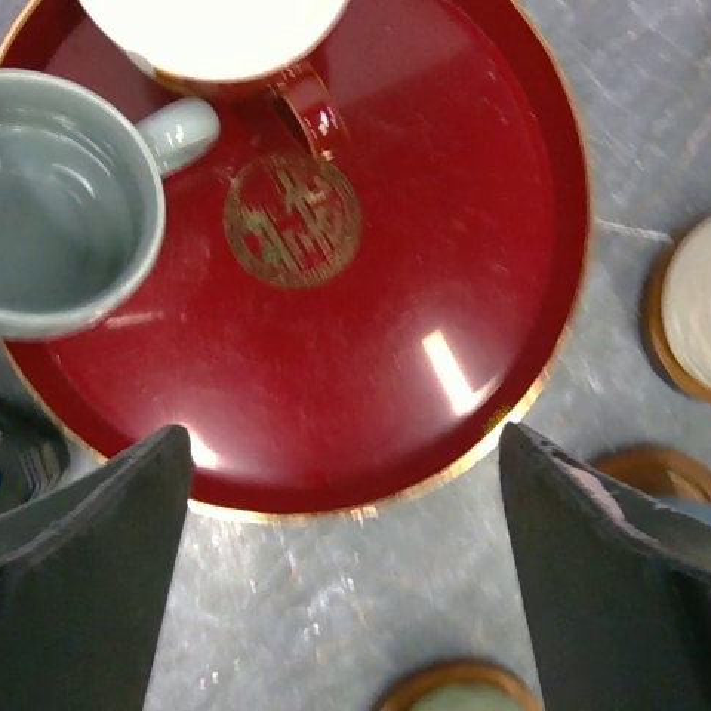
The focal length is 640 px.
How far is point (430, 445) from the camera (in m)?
0.34
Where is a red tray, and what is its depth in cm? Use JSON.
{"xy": [334, 332], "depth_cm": 33.8}
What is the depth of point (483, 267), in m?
0.34
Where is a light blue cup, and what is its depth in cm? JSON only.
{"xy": [19, 174], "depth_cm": 27.0}
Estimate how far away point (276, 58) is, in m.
0.24
